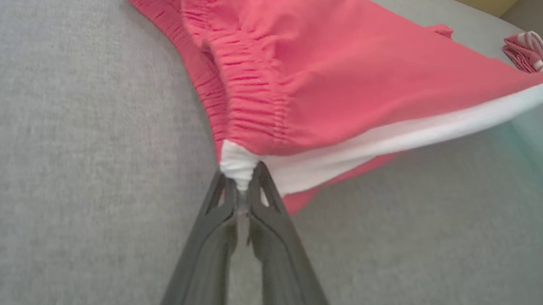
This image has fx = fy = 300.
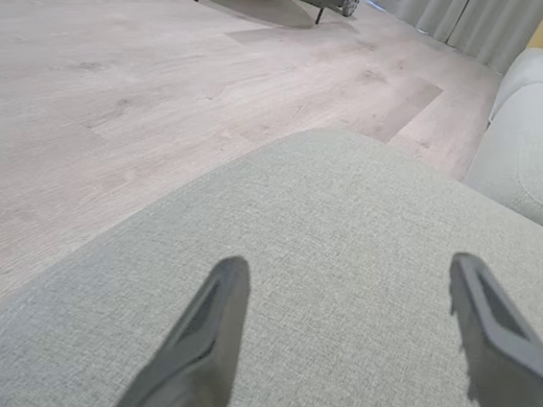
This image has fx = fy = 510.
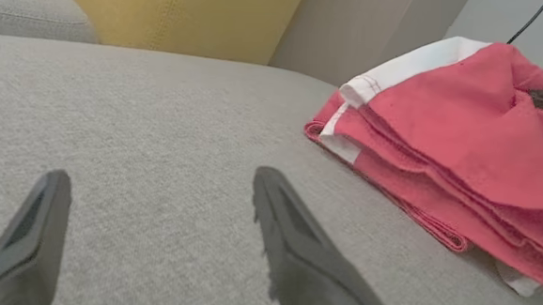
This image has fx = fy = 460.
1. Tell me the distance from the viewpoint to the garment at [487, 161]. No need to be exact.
30 centimetres
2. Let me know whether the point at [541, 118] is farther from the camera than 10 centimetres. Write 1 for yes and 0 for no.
1
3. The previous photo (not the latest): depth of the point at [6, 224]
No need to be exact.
82 centimetres
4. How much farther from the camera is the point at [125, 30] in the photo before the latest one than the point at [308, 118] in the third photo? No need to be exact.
111 centimetres
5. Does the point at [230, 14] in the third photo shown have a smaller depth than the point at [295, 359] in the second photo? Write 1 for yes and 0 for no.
0
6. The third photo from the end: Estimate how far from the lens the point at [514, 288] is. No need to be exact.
21 centimetres
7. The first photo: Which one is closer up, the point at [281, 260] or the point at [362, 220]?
the point at [281, 260]
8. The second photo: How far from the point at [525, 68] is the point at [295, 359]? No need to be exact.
197 centimetres
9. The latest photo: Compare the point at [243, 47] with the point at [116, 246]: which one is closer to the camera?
the point at [116, 246]
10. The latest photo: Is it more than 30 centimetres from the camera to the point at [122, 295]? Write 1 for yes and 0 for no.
0
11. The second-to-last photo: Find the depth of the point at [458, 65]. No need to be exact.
281 centimetres
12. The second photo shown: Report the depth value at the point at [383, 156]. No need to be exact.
53 centimetres
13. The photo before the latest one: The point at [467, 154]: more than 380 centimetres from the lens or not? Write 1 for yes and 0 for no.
0
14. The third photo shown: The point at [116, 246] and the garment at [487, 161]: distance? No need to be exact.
22 centimetres
